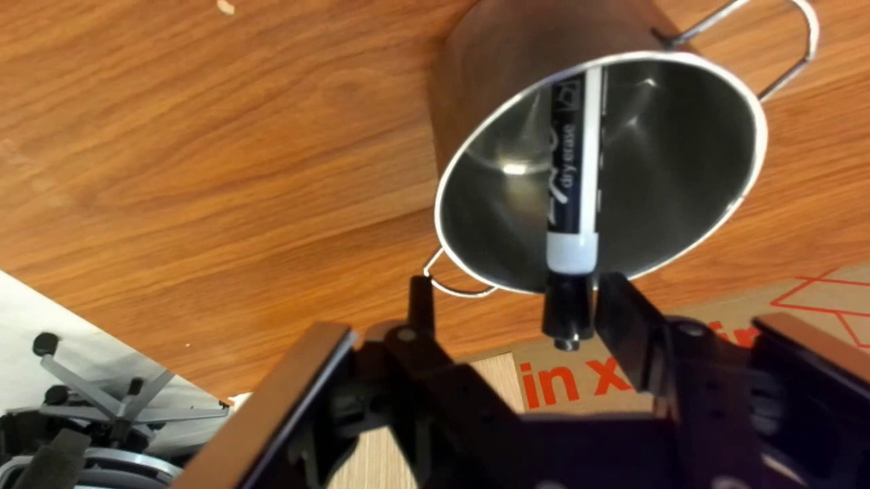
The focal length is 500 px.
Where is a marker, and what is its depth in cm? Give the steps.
Position in the image: (578, 92)
Edge pixels: (549, 207), (598, 209)
Apparent size = sqrt((598 - 549)^2 + (209 - 207)^2) = 49 px
True size: about 1.5 cm
Distance = focal length * true size / apparent size = 500 * 1.5 / 49 = 15.3 cm
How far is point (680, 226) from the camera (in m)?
0.165
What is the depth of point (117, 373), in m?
1.956
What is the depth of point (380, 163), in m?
0.216
